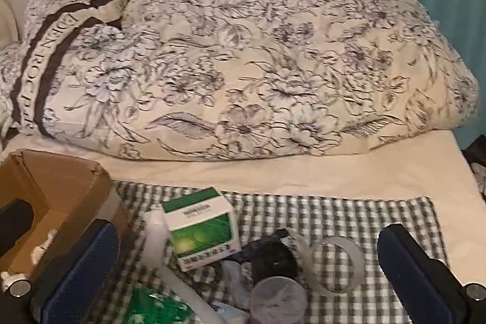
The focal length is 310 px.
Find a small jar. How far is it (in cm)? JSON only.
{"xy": [278, 307], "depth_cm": 29.7}
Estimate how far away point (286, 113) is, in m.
0.567
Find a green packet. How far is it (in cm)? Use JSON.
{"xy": [153, 311], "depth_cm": 34.4}
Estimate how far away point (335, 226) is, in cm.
46.1
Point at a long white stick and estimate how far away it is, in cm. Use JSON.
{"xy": [201, 309], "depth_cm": 35.1}
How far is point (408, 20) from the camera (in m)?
0.658
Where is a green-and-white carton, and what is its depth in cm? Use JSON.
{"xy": [201, 228], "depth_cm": 38.9}
